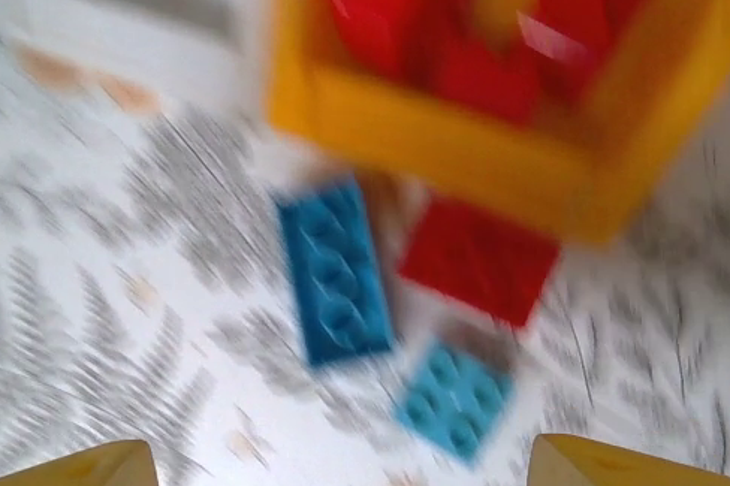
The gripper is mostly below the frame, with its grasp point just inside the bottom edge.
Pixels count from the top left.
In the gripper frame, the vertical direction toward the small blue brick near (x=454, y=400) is down.
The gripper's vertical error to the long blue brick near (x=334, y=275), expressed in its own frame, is 0.025 meters down.
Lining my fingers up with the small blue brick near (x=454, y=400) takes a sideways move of 0.039 meters right.
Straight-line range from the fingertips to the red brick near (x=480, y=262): 0.116 meters.
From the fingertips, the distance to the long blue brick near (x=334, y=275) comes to 0.113 meters.
